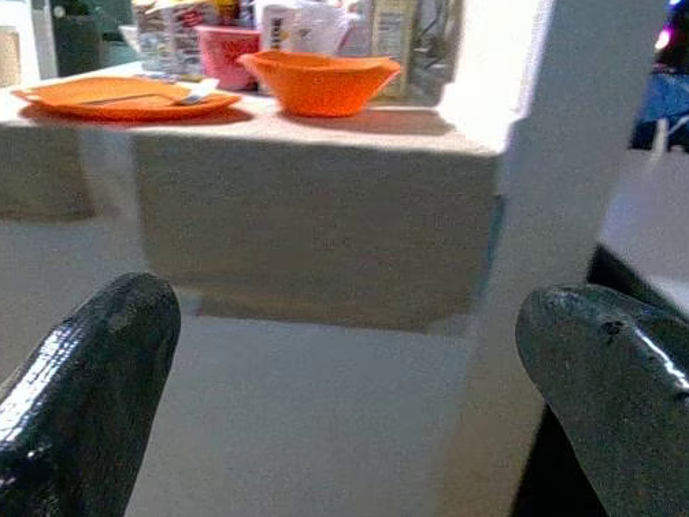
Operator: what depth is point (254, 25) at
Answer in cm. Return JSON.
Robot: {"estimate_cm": 86.4}
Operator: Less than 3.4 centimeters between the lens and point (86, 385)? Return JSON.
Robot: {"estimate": false}
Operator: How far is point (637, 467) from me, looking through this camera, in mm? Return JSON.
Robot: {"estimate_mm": 75}
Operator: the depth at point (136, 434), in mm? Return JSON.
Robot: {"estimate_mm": 78}
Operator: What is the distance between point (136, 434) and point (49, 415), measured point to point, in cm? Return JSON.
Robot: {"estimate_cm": 1.9}
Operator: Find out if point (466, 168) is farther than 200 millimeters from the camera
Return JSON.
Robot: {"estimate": true}
